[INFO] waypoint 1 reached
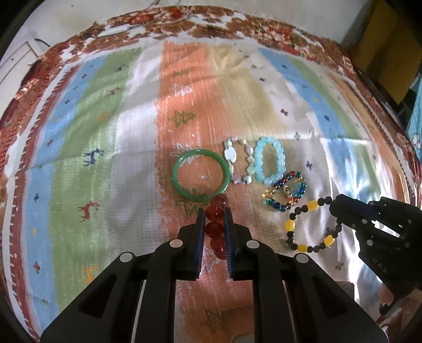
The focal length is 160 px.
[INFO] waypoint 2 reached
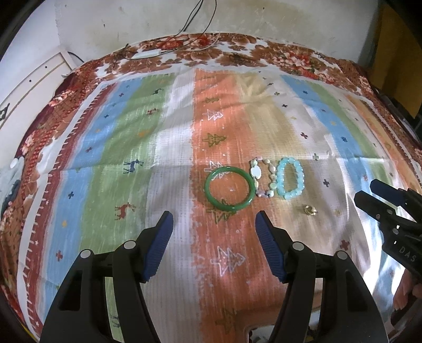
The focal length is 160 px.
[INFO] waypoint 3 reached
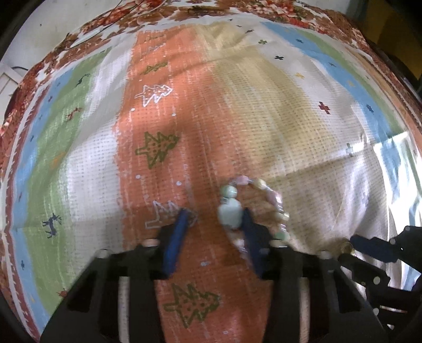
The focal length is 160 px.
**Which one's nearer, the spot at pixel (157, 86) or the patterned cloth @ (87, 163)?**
The patterned cloth @ (87, 163)

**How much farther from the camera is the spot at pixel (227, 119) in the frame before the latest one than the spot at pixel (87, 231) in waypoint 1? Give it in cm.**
17.5 cm

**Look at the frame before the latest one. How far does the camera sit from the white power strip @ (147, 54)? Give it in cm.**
About 56.5 cm

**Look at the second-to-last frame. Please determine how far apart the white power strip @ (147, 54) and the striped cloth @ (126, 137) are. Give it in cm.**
About 58.2 cm

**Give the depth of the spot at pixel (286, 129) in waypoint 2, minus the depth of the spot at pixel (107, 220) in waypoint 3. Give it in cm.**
19.8 cm

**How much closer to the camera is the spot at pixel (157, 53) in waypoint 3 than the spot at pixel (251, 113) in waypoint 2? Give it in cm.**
14.4 cm

